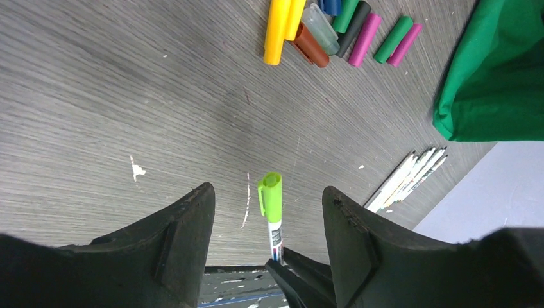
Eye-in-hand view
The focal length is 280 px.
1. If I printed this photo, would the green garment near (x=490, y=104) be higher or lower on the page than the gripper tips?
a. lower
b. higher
b
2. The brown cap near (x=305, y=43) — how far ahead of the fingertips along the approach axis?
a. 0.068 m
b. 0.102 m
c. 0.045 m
b
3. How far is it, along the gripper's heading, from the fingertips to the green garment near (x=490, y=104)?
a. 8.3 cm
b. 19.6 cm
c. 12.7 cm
b
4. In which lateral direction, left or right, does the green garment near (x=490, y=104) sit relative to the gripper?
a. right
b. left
a
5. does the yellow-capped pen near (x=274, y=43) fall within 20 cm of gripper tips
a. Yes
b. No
a
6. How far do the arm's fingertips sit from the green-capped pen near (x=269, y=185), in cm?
0.9 cm
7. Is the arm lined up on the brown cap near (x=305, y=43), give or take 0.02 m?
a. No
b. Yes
a
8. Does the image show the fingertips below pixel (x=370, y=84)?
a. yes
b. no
a
